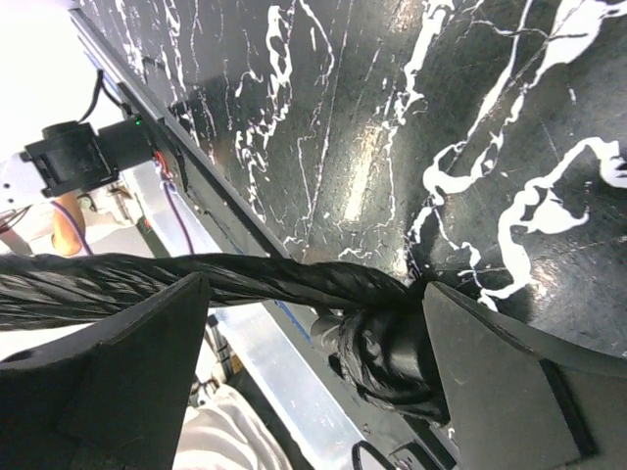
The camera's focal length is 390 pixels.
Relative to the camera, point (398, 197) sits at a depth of 0.203 m.
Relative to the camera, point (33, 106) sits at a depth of 0.709 m.
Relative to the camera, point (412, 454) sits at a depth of 0.320 m.
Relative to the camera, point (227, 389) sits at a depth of 1.124 m.
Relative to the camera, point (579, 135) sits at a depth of 0.120 m.
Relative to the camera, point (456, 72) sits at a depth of 0.144 m.
